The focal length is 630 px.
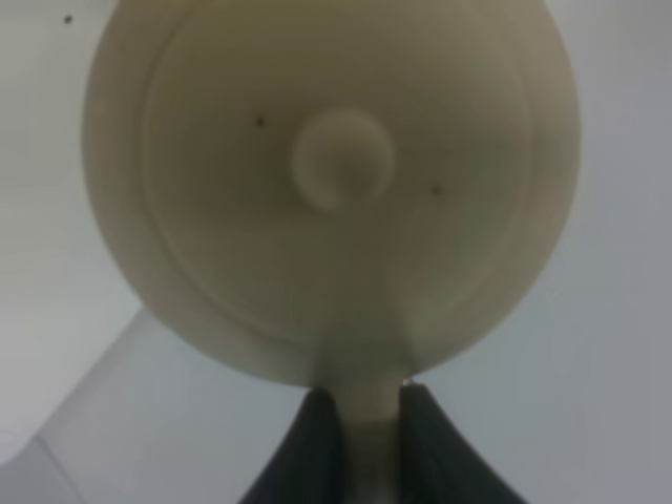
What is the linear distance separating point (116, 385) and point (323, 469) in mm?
428

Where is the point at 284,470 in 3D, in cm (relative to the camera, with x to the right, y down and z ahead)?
(-0.7, 3.0, 8.9)

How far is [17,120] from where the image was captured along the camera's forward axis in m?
0.243

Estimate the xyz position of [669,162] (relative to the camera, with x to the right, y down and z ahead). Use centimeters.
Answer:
(16.5, -4.6, 31.4)

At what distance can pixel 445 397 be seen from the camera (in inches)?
15.68

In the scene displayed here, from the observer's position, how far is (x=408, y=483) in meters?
0.101

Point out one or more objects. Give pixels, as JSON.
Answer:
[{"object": "brown teapot", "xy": [331, 179]}]

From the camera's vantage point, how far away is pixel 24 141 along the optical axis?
0.828 ft

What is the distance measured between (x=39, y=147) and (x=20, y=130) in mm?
11

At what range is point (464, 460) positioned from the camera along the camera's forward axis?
8.9 centimetres

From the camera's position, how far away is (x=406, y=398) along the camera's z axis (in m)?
0.110

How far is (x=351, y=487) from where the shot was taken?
110mm

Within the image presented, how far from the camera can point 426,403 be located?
4.27 inches
